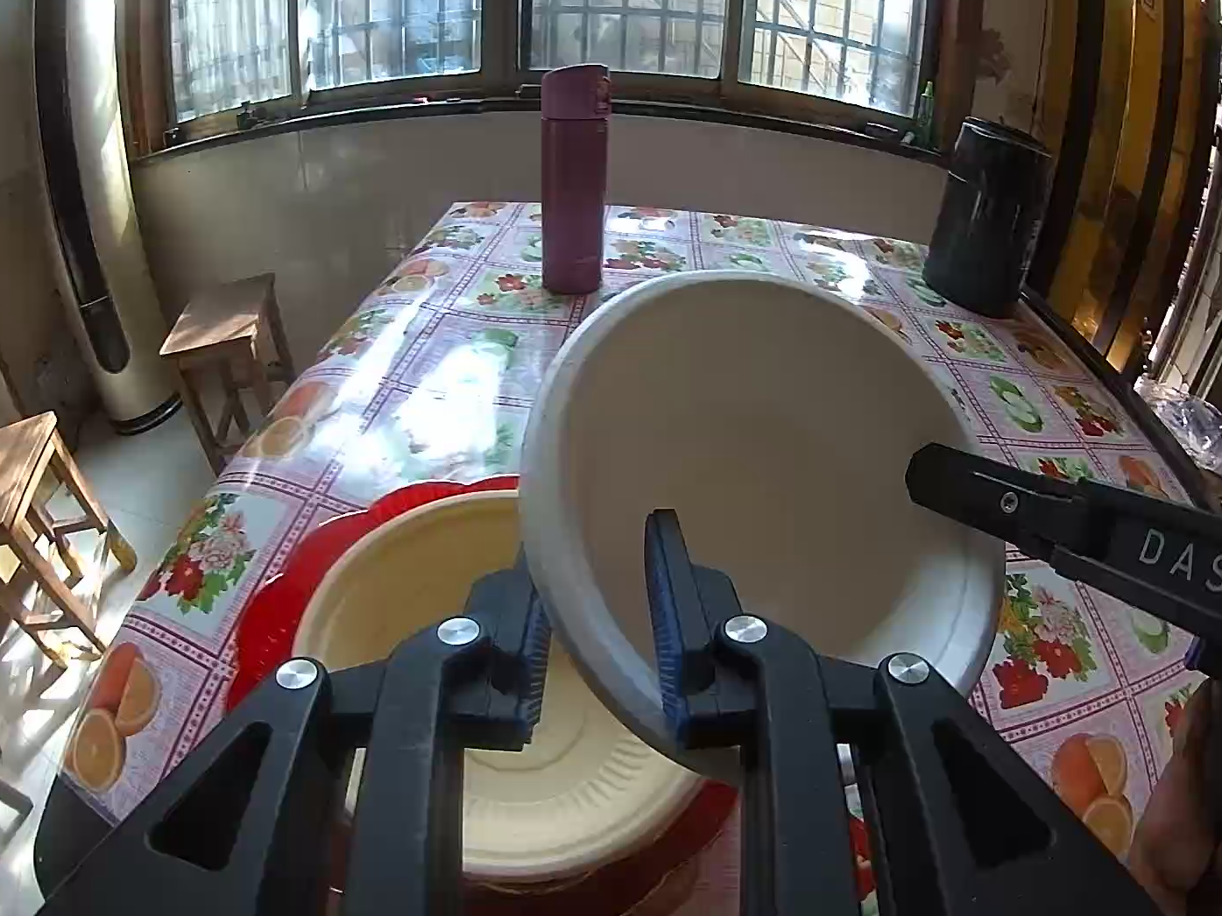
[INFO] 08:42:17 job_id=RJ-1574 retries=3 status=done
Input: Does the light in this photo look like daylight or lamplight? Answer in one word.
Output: Daylight
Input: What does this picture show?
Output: A black gripper holds a pale round basin above a cream basin and a red scalloped-edged item on a table with a fruit-and-flower tablecloth, with a maroon flask, a black container, wooden stools and windows beyond.
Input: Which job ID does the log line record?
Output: The job ID is RJ-1574.
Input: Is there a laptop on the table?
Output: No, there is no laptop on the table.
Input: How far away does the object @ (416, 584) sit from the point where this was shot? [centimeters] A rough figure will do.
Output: 19 centimetres
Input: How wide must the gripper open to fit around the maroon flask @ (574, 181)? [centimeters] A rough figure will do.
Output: 6 centimetres
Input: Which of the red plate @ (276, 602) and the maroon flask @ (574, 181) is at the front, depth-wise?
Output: the red plate
